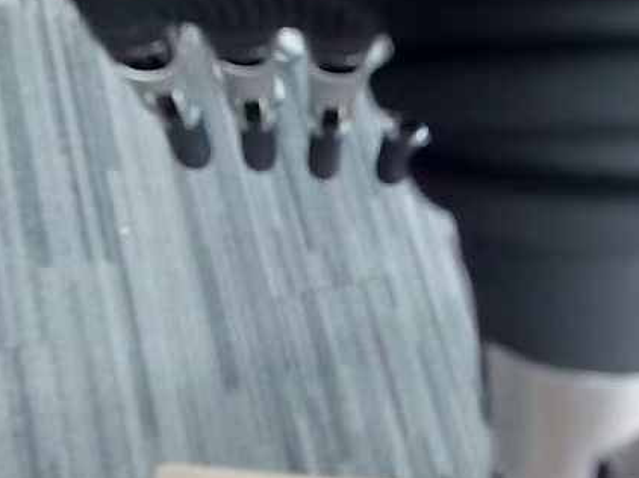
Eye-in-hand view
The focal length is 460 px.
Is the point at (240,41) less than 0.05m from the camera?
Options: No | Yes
No
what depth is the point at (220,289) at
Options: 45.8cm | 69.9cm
69.9cm
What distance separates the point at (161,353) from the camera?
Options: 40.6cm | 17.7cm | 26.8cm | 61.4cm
61.4cm
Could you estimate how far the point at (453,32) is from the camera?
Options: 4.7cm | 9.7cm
4.7cm
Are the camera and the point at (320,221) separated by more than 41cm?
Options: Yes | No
Yes
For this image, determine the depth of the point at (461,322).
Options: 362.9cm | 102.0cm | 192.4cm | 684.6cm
102.0cm
